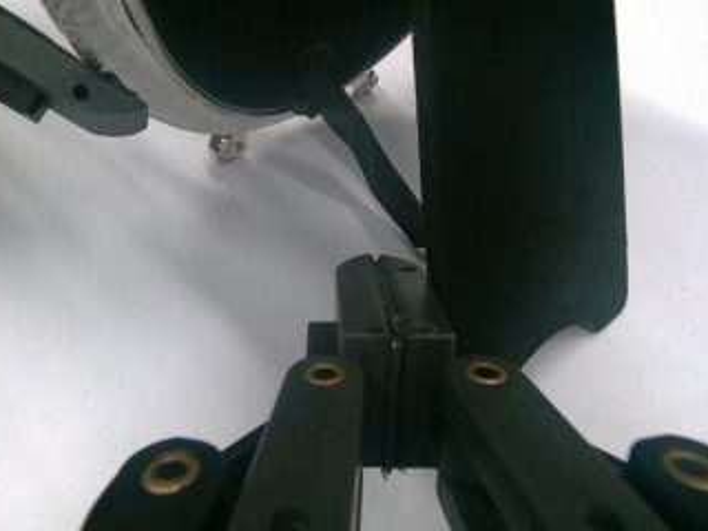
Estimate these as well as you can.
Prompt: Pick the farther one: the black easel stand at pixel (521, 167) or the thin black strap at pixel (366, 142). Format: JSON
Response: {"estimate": "thin black strap"}

